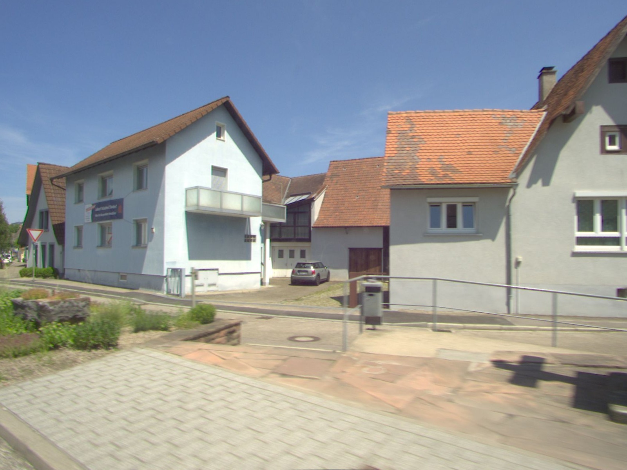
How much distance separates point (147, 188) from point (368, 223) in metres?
13.7

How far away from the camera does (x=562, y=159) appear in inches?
480

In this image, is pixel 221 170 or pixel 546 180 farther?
pixel 221 170

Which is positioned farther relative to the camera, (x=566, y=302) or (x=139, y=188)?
(x=139, y=188)

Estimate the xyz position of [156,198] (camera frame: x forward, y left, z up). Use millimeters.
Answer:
(17718, 7051, 1559)

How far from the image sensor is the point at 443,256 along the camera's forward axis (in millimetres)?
12698

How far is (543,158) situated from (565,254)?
10.1 ft

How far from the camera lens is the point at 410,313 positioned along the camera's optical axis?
1215 centimetres

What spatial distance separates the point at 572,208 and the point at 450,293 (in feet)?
15.3

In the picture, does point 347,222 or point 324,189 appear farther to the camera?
point 324,189

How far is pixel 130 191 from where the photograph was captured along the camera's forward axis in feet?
64.0

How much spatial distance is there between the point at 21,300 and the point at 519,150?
1433 centimetres

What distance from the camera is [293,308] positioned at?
13.4 meters

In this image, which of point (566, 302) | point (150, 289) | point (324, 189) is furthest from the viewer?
point (324, 189)

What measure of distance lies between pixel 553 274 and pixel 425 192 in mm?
4778

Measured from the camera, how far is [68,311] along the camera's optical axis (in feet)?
20.5

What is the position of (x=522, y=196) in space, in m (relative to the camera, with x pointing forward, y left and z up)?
(12.28, -6.83, 1.22)

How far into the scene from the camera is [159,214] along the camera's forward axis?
1752 centimetres

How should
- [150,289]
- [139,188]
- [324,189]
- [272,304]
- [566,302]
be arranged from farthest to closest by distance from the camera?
1. [324,189]
2. [139,188]
3. [150,289]
4. [272,304]
5. [566,302]

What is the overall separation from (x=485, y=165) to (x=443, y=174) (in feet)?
5.16

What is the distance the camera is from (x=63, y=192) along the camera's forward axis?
28.1 meters

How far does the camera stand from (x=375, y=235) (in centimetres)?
2582

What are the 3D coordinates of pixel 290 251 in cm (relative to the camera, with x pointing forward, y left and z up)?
(2891, 168, -117)
